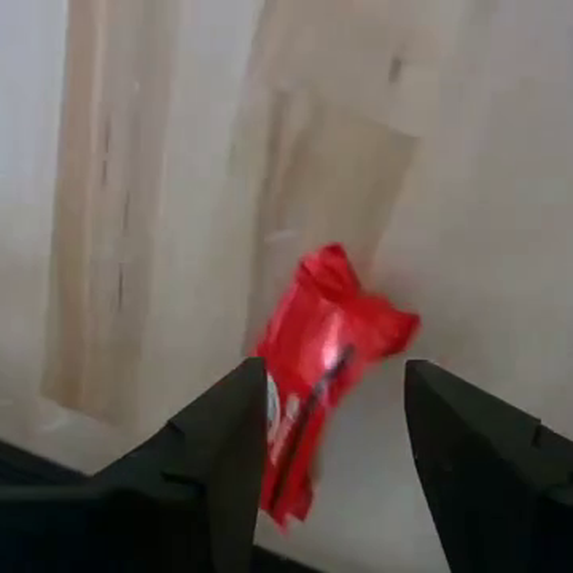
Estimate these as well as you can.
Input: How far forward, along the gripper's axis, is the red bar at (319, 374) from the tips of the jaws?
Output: 18 millimetres
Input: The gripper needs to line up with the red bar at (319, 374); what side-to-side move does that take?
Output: Left: 3 millimetres
